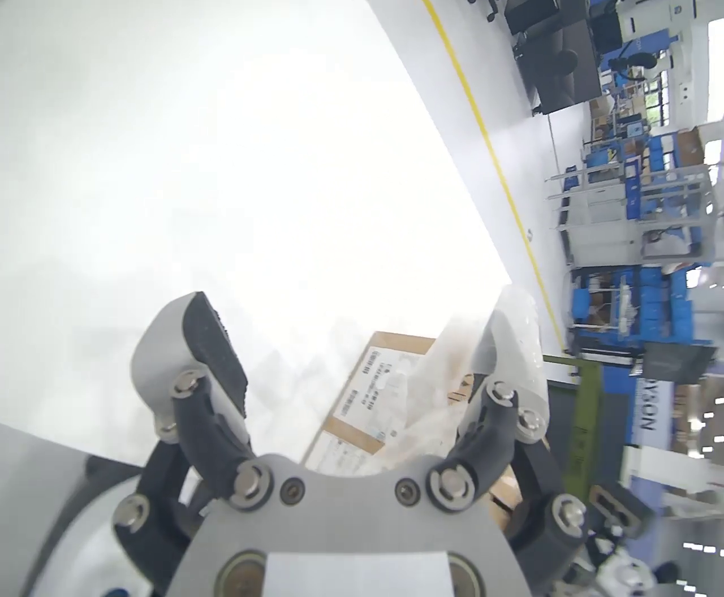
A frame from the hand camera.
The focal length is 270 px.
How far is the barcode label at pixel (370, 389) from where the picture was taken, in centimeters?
32.1 cm
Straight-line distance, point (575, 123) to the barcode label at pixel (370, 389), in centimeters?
654.0 cm
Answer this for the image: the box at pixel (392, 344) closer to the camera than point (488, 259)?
Yes
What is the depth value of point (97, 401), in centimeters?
18.5 cm
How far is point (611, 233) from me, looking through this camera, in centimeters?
343.1 cm
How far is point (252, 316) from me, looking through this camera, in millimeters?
263 mm
